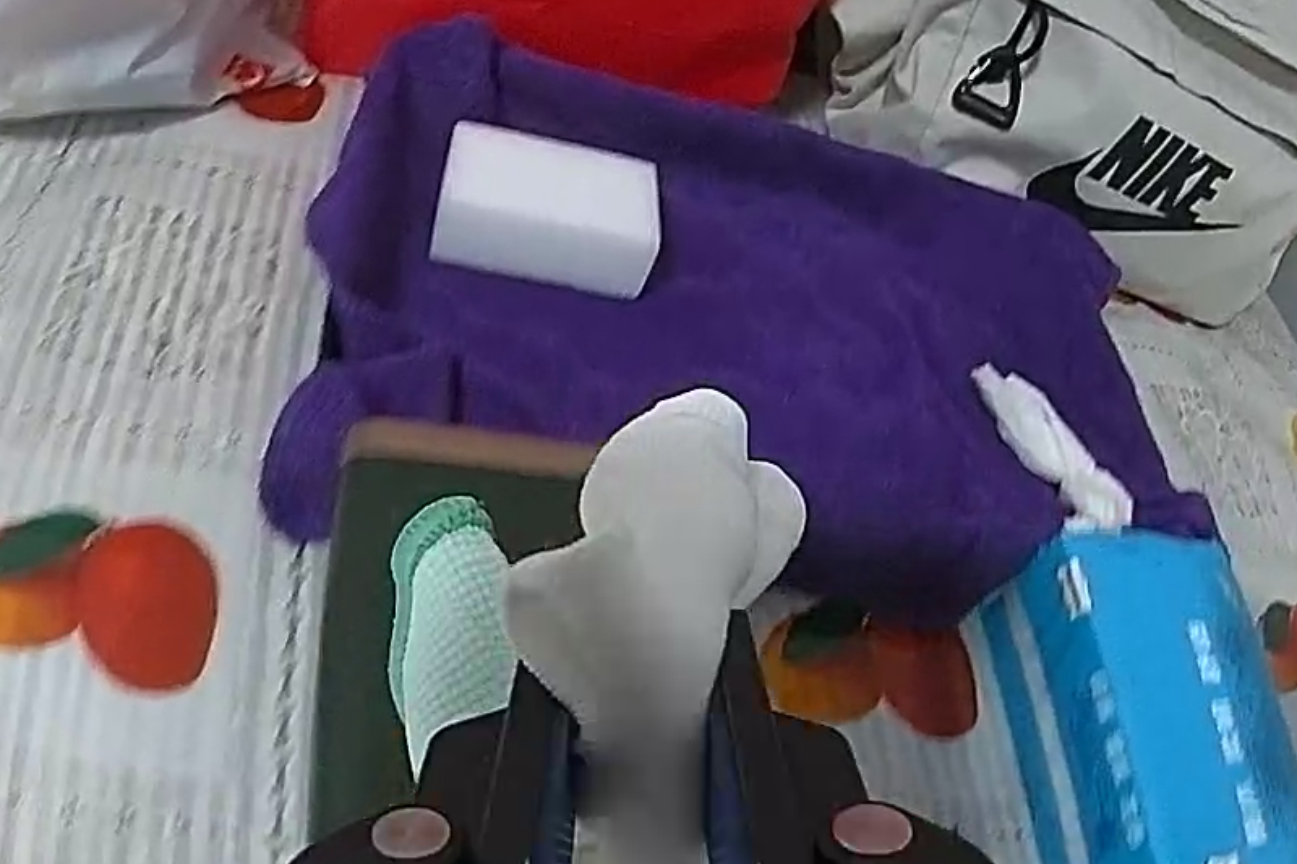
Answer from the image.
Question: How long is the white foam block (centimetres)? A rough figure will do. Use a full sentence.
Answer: Measured end to end, the white foam block is approximately 8 centimeters.

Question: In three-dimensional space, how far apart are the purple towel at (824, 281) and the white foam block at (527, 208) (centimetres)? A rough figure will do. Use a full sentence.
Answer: The purple towel at (824, 281) and the white foam block at (527, 208) are 14 centimeters apart.

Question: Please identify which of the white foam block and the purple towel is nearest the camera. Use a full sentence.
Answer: From the camera's viewpoint, the closer of the white foam block and the purple towel is the white foam block.

